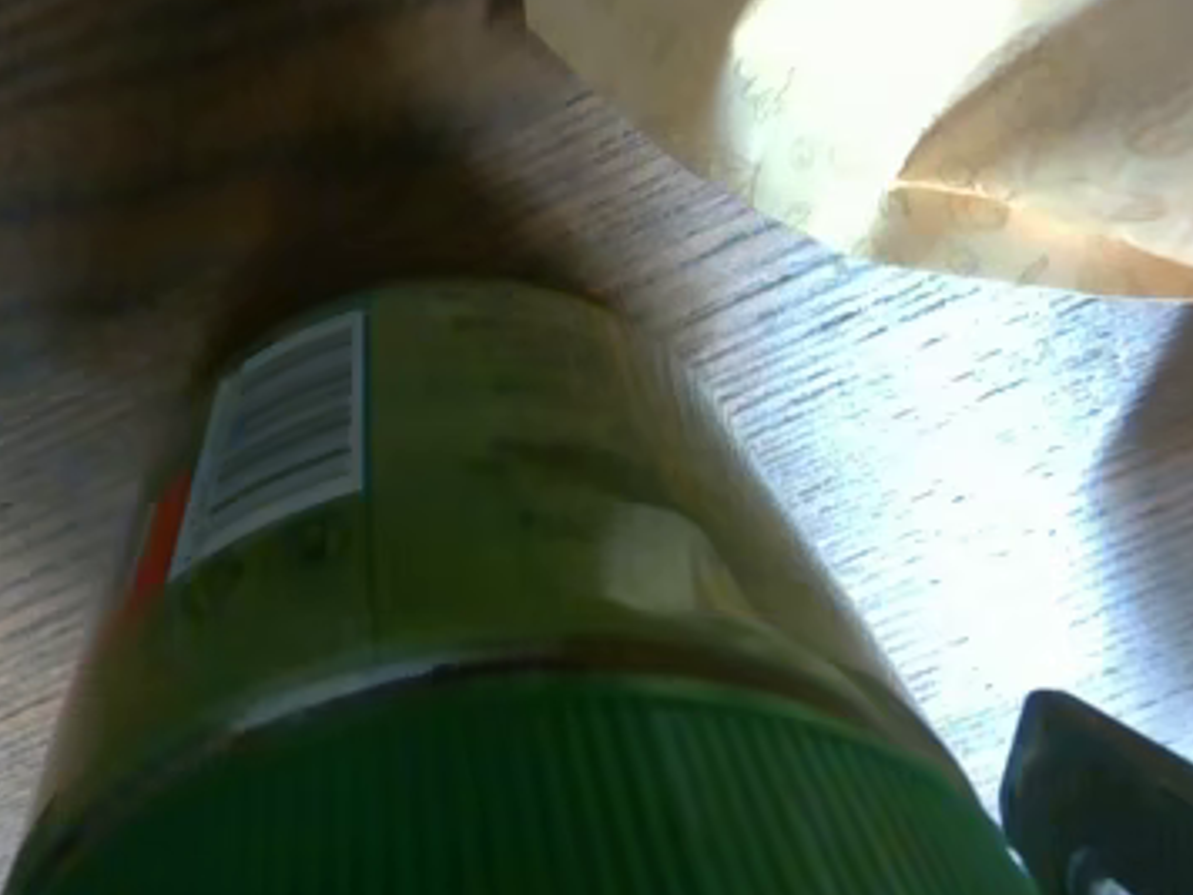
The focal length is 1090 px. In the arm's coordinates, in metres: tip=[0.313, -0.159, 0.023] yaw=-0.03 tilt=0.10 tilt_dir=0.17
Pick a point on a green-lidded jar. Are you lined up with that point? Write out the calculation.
Green-lidded jar: pixel (494, 712)
Going straight down, the gripper lands at: (421, 541)
Offset right in the image ~ 0.000 m
Offset up in the image ~ 0.032 m (as if seen from straight overhead; perspective puts the point's pixel below the landing spot)
Image right, in the arm's axes = (cos(yaw), sin(yaw)) = (cos(-0.03), sin(-0.03)) = (1.000, -0.030)
Image up, in the arm's axes = (-sin(yaw), cos(yaw)) = (0.030, 1.000)
Move = offset right * image right + offset up * image up = 0.000 * (1.000, -0.030) + 0.032 * (0.030, 1.000) = (0.001, 0.032) m
Target = tip + move = (0.313, -0.159) + (0.001, 0.032) = (0.314, -0.127) m
Length of the move = sqrt(0.001**2 + 0.032**2) = 0.032 m
Lined up (within 0.02 m)? 0.032 >= 0.02, so no
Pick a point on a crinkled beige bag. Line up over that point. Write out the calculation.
Crinkled beige bag: pixel (1067, 15)
Going straight down, the gripper lands at: (421, 541)
Offset right in the image ~ 0.048 m
Offset up in the image ~ 0.061 m
Image right, in the arm's axes = (cos(yaw), sin(yaw)) = (cos(-0.03), sin(-0.03)) = (1.000, -0.030)
Image up, in the arm's axes = (-sin(yaw), cos(yaw)) = (0.030, 1.000)
Move = offset right * image right + offset up * image up = 0.048 * (1.000, -0.030) + 0.061 * (0.030, 1.000) = (0.050, 0.060) m
Target = tip + move = (0.313, -0.159) + (0.050, 0.060) = (0.363, -0.099) m
Length of the move = sqrt(0.050**2 + 0.060**2) = 0.078 m
Lined up before the move (within 0.02 m)? 0.078 >= 0.02, so no
